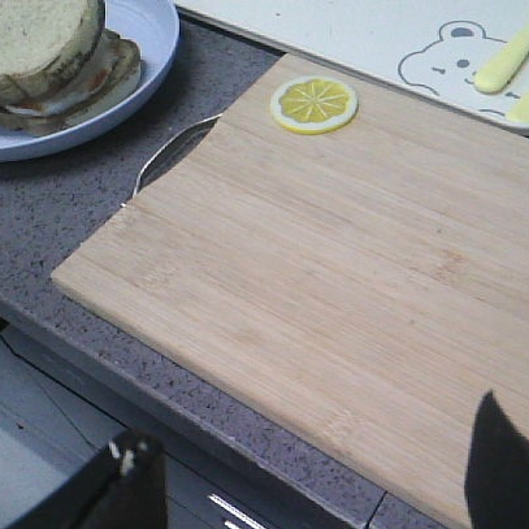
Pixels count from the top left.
How far above or below the gripper's pointing line is the sandwich at (x=24, y=65) in the wrist camera image (centimetres)?
Up by 6.5 centimeters

The sandwich at (x=24, y=65), relative to the gripper: left side or right side?
Left

Would the gripper still be short of the sandwich at (x=24, y=65) after advancing 60 centimeters in the direction it points? Reply YES or NO.
NO

